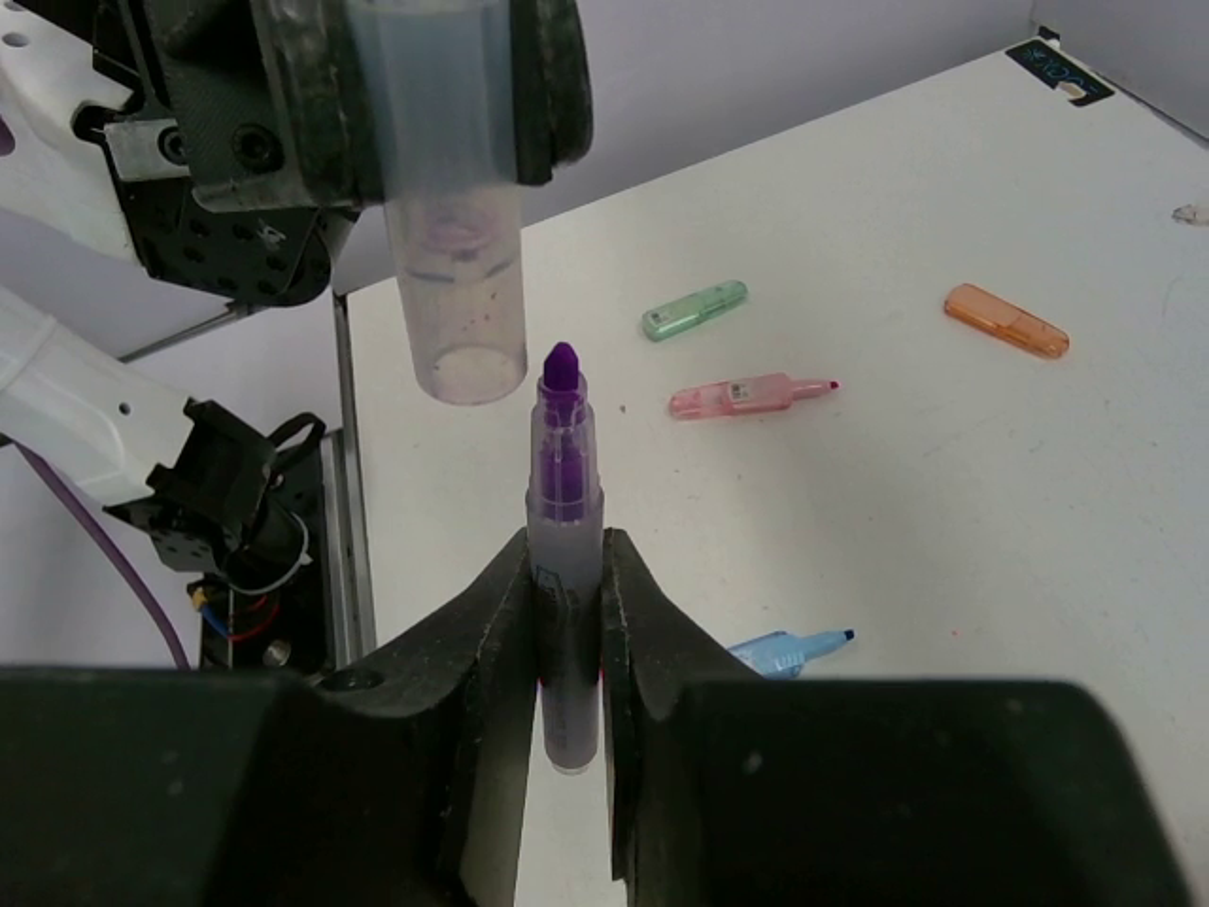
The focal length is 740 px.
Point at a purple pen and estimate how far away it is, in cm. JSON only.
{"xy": [563, 501], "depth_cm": 10.3}
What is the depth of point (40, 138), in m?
0.217
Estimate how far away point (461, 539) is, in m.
0.520
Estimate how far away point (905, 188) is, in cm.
61.5
